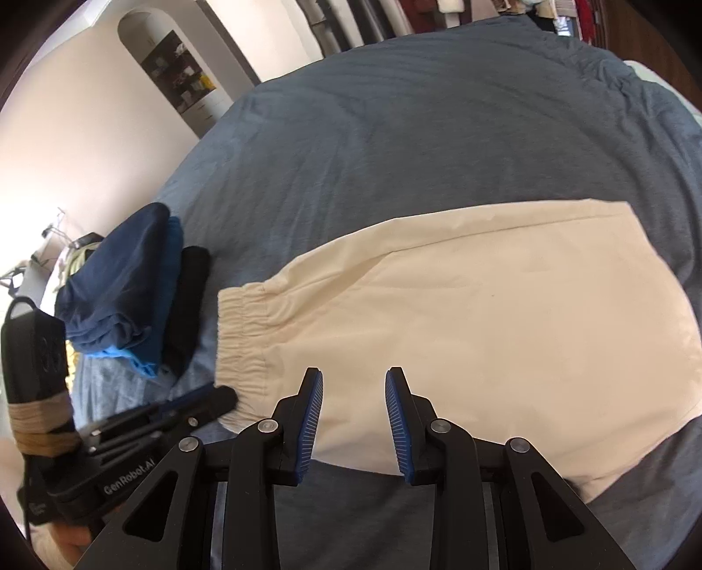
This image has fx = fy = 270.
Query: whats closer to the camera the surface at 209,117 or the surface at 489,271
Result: the surface at 489,271
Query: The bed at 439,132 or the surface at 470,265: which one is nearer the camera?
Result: the surface at 470,265
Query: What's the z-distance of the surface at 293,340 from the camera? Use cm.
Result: 21.1 cm
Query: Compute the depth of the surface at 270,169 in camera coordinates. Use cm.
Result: 39.5 cm
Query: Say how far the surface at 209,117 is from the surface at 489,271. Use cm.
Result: 369.8 cm
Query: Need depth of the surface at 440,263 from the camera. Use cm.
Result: 19.9 cm
